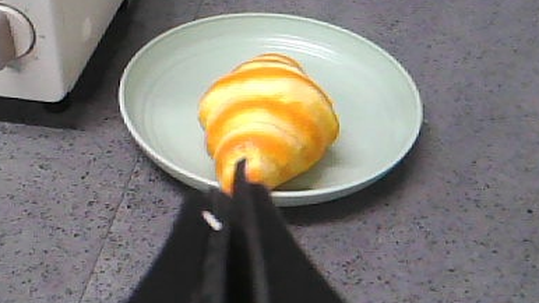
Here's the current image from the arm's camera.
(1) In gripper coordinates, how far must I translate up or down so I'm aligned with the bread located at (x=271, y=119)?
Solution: In the tool frame, the vertical correction needed to align with the bread located at (x=271, y=119) is 9.5 centimeters down.
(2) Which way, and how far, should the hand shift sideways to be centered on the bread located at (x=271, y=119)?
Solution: Estimate: 2.6 centimeters to the right.
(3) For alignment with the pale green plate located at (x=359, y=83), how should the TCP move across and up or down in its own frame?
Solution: Shift 9.6 centimeters to the right and 11.9 centimeters down.
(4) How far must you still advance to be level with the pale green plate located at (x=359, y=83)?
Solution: 35.0 centimeters from the fingertips.
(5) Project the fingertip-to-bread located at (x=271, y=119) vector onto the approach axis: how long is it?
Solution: 24.2 centimeters more.
